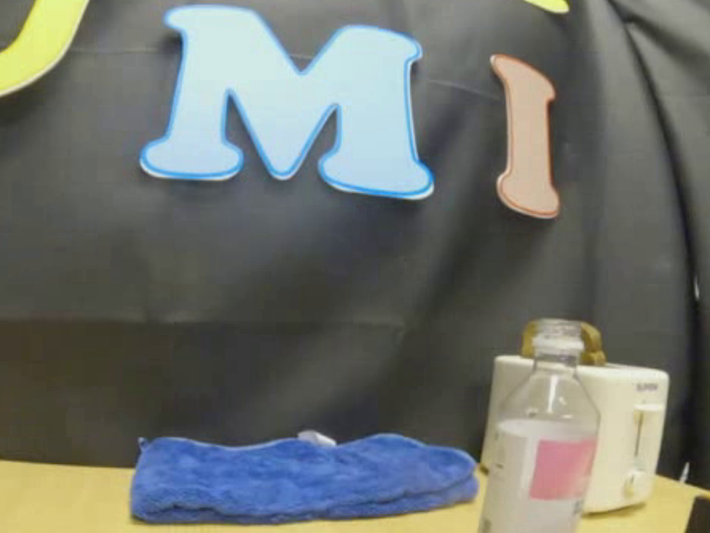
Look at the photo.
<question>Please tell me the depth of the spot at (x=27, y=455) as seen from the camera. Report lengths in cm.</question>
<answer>about 47.0 cm</answer>
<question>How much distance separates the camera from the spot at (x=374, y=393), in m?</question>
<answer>about 0.629 m</answer>
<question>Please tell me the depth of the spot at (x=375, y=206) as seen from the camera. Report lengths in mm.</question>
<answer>about 676 mm</answer>
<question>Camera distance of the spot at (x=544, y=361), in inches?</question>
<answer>about 10.0 in</answer>
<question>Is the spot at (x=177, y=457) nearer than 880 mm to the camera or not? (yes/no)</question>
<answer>yes</answer>
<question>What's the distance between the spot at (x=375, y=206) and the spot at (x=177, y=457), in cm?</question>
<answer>about 43.0 cm</answer>
